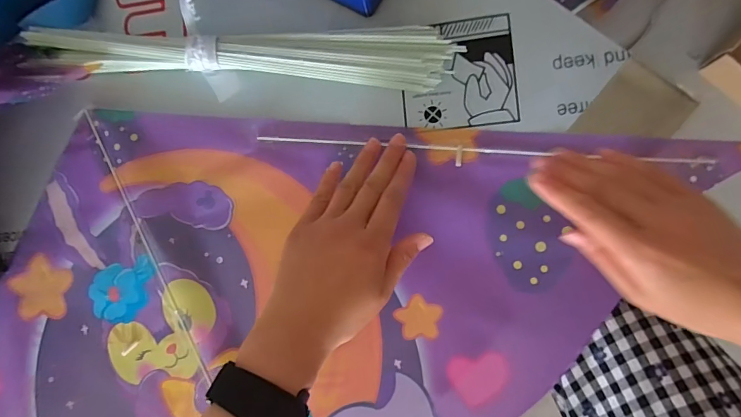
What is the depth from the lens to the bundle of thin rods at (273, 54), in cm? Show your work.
Edges: (41, 59), (453, 59)
Real size across the view ~ 35.6 cm
Size in pixels = 453 - 41 = 412 px
Focal length ~ 410 px
Depth = focal length * real size / size in pixels = 410 * 35.6 / 412 = 35.4 cm
